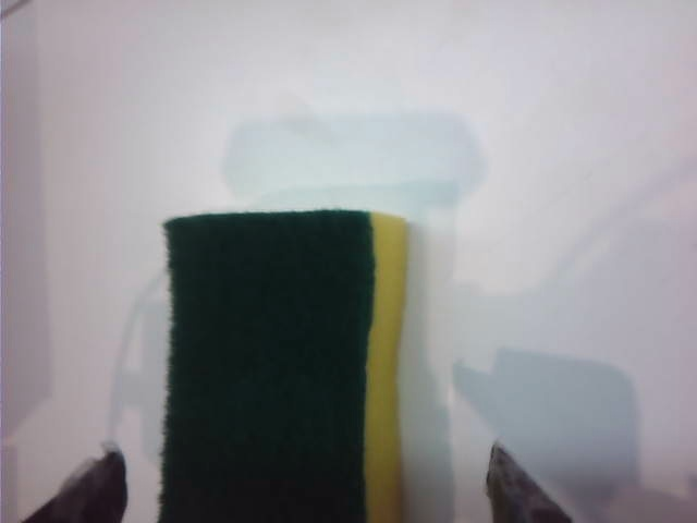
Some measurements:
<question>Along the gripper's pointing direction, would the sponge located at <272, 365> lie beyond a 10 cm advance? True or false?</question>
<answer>False</answer>
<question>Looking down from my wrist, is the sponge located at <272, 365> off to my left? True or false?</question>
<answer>True</answer>
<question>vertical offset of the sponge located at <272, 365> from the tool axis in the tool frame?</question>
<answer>Down: 2.1 cm</answer>
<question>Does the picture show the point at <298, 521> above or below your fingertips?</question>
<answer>Below</answer>
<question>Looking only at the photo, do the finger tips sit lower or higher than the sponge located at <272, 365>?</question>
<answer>Lower</answer>
